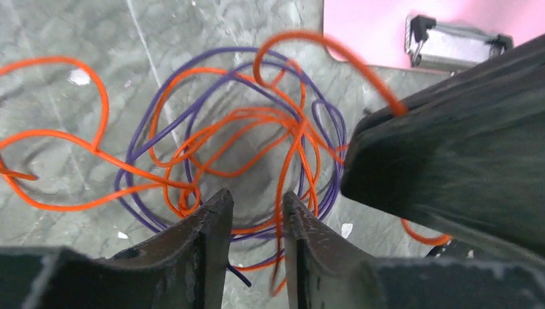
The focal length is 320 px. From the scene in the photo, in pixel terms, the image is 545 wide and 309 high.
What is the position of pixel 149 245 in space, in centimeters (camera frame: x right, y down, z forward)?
(-3.2, 2.4, 8.3)

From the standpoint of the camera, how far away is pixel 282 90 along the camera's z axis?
0.532ft

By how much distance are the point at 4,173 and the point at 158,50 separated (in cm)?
7.5

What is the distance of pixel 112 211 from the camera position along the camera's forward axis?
136 mm

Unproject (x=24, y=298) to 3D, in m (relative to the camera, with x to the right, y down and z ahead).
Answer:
(-0.024, 0.014, 0.031)

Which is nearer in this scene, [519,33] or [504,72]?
[504,72]

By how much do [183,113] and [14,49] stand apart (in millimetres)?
64

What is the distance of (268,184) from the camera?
6.57 inches

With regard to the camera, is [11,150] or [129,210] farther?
[129,210]

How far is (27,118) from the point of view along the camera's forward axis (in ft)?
0.388

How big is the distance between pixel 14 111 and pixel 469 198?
145mm

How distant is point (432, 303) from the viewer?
3.1 cm

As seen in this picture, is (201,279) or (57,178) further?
(57,178)

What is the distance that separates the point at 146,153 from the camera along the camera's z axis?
138 millimetres

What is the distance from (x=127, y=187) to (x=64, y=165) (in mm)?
25

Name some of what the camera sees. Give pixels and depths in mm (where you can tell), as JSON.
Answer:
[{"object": "orange wire", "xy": [327, 40]}, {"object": "grey table", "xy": [46, 24], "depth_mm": 116}]

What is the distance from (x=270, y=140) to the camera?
0.164 meters

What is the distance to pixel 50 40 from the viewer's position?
0.118 m
